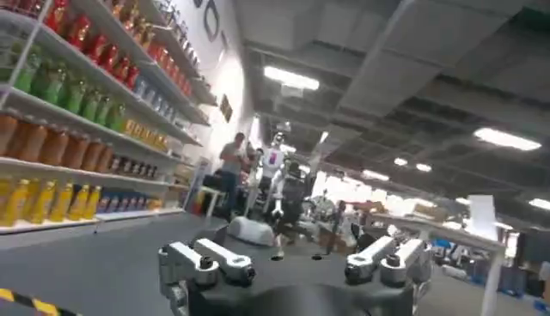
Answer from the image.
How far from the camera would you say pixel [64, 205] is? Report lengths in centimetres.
172.2 centimetres

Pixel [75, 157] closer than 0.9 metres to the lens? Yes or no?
No

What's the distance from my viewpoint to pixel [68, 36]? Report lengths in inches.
55.1 inches

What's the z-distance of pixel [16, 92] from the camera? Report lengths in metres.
1.179 metres

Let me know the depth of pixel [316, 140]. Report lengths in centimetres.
729.2 centimetres

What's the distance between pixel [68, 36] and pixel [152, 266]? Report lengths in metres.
1.385 metres

